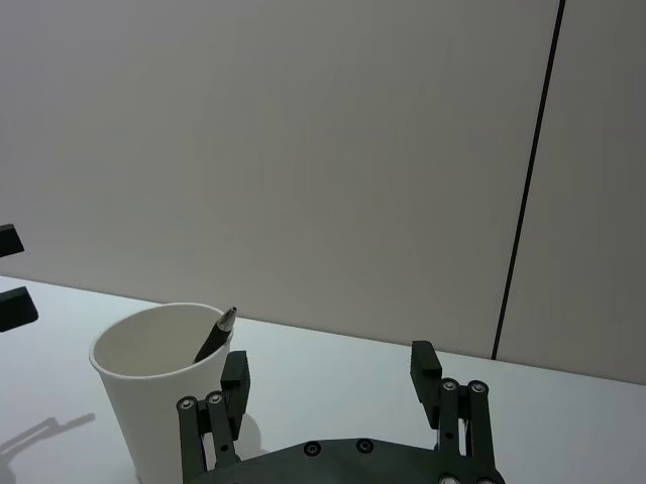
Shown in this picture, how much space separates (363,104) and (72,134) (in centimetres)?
35.3

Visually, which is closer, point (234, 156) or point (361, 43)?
point (361, 43)

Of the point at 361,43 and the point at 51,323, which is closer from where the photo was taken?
the point at 361,43

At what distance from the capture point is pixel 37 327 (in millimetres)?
466

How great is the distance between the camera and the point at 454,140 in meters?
0.36

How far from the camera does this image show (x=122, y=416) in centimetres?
25.0

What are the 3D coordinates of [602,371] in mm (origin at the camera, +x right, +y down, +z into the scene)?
(280, 129, 393)

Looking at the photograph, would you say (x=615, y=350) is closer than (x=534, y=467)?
No

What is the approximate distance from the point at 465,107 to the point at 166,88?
30.2cm

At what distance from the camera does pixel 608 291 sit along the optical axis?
0.36 meters

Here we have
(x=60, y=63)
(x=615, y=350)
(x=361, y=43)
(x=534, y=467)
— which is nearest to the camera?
(x=534, y=467)

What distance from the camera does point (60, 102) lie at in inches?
18.10

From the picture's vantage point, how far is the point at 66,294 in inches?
21.14

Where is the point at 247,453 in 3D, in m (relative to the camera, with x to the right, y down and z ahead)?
(-0.058, 0.167, 0.313)

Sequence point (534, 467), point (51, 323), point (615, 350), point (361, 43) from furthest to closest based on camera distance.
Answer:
point (51, 323) → point (615, 350) → point (361, 43) → point (534, 467)

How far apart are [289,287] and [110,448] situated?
0.23m

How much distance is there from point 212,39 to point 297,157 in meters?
0.14

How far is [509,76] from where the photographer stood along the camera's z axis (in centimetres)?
32.5

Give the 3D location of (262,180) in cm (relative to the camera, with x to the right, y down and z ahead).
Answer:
(-6.2, -6.6, 42.5)

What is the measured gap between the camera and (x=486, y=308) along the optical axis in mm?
405

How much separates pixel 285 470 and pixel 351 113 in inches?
12.97

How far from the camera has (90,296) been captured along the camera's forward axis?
537mm

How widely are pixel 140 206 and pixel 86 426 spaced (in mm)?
250
